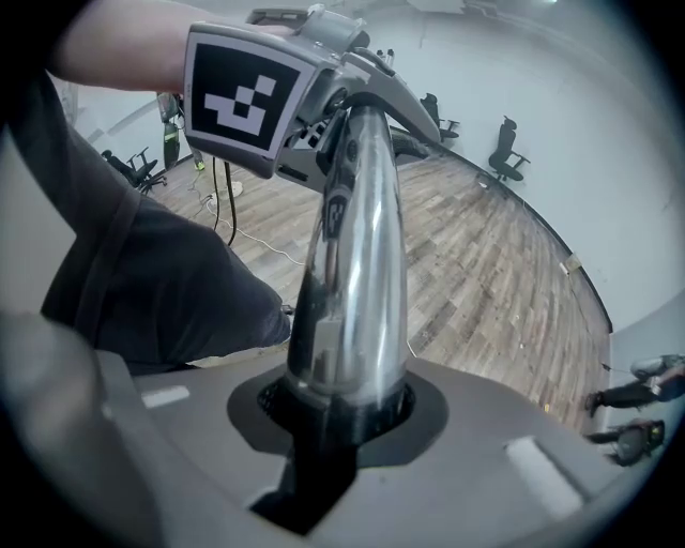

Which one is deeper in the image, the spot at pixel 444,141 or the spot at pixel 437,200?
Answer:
The spot at pixel 444,141.
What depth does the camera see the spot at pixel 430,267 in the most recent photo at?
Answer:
104 centimetres.
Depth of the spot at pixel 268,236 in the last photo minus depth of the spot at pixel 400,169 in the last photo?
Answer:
-69 centimetres.
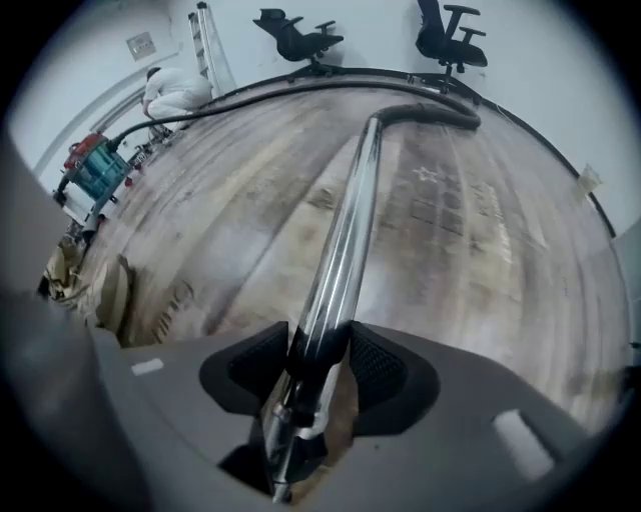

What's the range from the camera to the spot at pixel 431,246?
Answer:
12 centimetres.
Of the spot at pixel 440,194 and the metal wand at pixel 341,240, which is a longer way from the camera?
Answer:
The spot at pixel 440,194.
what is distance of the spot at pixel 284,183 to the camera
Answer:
19 centimetres.
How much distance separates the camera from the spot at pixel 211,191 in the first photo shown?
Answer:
147 centimetres.
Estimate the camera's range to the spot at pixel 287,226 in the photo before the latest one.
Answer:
118 centimetres.
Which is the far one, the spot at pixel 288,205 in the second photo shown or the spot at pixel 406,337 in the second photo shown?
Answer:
The spot at pixel 288,205 in the second photo shown.
